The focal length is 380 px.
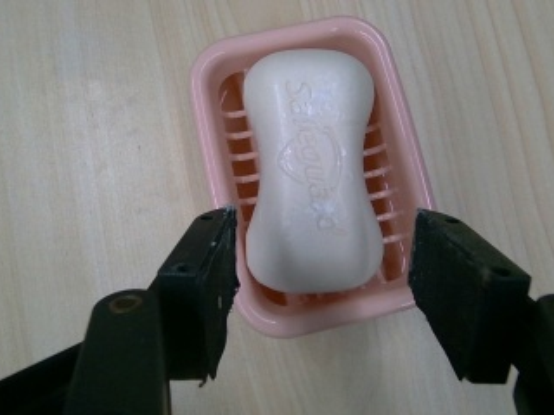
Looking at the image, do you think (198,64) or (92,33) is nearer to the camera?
(198,64)

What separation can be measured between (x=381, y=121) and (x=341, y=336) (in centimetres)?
9.7

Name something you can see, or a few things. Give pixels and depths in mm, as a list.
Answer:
- pink slotted soap dish (219,64): 150 mm

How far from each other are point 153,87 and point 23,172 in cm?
7.3

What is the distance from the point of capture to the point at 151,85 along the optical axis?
0.183 meters

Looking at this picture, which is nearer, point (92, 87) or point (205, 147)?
point (205, 147)

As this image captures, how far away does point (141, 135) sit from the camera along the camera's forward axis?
181 mm

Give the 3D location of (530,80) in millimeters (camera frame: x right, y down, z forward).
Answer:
(128, -64, 185)

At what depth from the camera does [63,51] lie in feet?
0.609

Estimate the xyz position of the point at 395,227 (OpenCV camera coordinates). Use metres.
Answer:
(0.051, 0.009, 0.159)

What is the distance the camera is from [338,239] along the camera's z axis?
5.05 inches

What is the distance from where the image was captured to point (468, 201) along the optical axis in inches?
6.99

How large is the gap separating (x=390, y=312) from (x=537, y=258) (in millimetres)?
89

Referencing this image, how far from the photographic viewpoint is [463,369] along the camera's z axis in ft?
0.238

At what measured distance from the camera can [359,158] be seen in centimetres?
13.3

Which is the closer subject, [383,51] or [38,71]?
[383,51]

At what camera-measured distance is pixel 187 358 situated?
0.236ft

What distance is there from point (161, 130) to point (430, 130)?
13.0 centimetres
